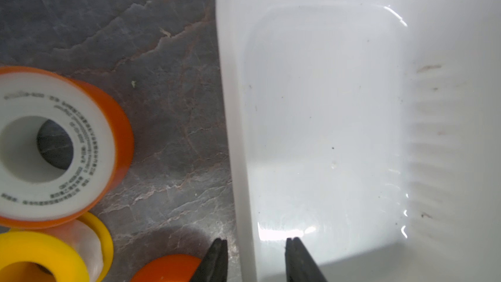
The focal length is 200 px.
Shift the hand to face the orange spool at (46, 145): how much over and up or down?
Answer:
left: 11.9 centimeters, up: 3.2 centimeters
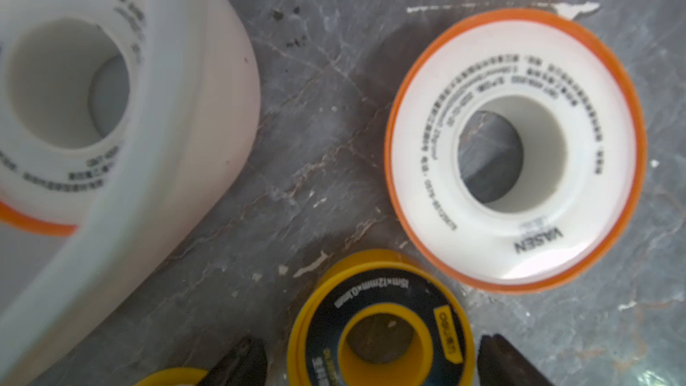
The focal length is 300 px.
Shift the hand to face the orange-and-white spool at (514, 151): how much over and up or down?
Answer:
right: 5.0 centimeters, up: 4.9 centimeters
